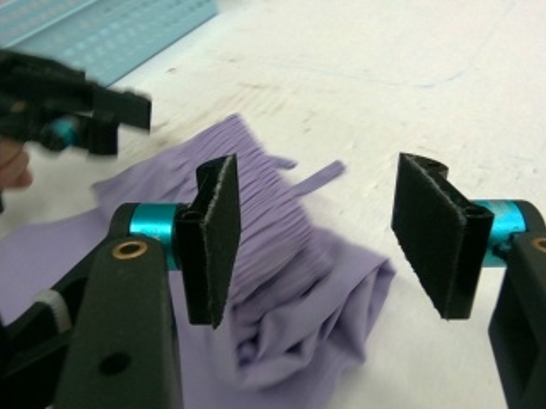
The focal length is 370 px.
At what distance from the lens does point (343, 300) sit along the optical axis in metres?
0.170

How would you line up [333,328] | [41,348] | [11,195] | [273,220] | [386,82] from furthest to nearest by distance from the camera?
[11,195] > [386,82] > [273,220] > [333,328] > [41,348]

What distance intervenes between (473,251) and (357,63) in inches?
11.43

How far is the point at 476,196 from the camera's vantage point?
200 millimetres

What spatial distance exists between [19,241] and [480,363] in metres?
0.299

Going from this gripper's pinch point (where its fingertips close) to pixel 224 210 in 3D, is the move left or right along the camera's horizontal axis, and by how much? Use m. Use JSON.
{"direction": "left", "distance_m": 0.025}

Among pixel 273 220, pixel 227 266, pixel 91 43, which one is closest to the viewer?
pixel 227 266

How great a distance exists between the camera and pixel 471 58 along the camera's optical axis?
288 mm

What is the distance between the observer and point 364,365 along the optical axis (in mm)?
159

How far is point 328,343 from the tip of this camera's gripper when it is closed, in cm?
7.9

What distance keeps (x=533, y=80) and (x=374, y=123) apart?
11.3 centimetres

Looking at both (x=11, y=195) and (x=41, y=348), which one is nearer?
(x=41, y=348)

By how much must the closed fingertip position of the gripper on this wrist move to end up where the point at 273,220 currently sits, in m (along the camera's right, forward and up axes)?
(-0.013, 0.090, -0.002)

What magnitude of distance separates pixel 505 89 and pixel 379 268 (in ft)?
0.573

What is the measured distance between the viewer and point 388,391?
15.0 centimetres

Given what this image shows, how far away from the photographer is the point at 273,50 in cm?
39.1

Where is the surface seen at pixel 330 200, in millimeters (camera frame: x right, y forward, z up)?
(35, 227, 3)

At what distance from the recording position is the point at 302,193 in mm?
238

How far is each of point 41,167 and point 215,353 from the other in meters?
0.280

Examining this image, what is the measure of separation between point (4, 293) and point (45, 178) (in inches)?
5.10

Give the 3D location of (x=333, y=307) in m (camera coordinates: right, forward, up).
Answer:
(0.028, 0.169, -0.047)

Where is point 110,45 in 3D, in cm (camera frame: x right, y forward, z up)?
(-18.2, 42.1, 17.9)

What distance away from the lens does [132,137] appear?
0.345 metres

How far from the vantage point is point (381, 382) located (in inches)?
6.00

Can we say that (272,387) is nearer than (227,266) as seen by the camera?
No

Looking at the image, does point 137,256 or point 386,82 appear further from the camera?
point 386,82

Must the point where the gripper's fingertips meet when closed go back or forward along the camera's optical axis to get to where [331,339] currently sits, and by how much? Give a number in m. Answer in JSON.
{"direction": "forward", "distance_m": 0.054}
